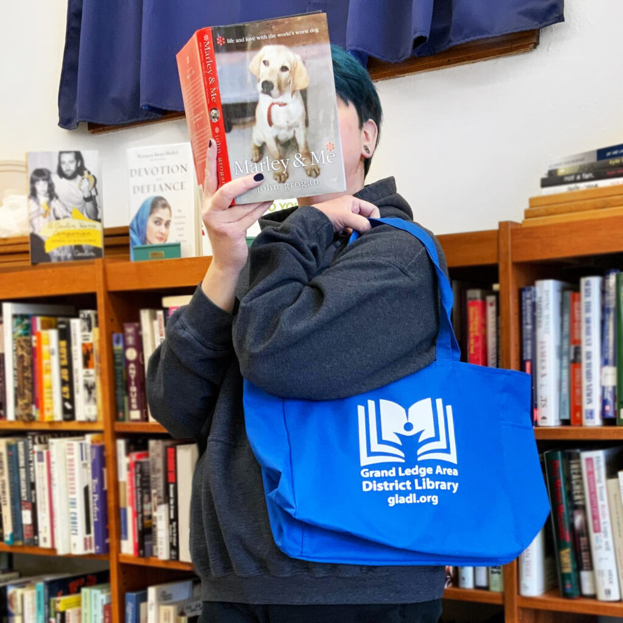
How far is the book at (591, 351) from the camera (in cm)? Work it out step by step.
Edge pixels: (591, 276), (591, 426)
Actual size ≈ 23.8 cm
Size in pixels = 426 − 276 = 150 px
Focal length ≈ 750 px
Depth = focal length × actual size / size in pixels = 750 × 23.8 / 150 = 119.0 cm
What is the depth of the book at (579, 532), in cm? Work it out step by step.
Edge pixels: (571, 449), (588, 596)
Actual size ≈ 23.6 cm
Size in pixels = √((588 − 571)² + (596 − 449)²) = 148 px
Depth = focal length × actual size / size in pixels = 750 × 23.6 / 148 = 119.6 cm
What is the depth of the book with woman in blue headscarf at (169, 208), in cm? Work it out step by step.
Edge pixels: (177, 143), (182, 257)
Actual size ≈ 24.1 cm
Size in pixels = √((182 − 177)² + (257 − 143)²) = 114 px
Depth = focal length × actual size / size in pixels = 750 × 24.1 / 114 = 158.6 cm
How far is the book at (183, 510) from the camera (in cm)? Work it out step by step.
Edge pixels: (186, 444), (186, 562)
Actual size ≈ 24.0 cm
Size in pixels = 562 − 444 = 118 px
Depth = focal length × actual size / size in pixels = 750 × 24.0 / 118 = 152.5 cm
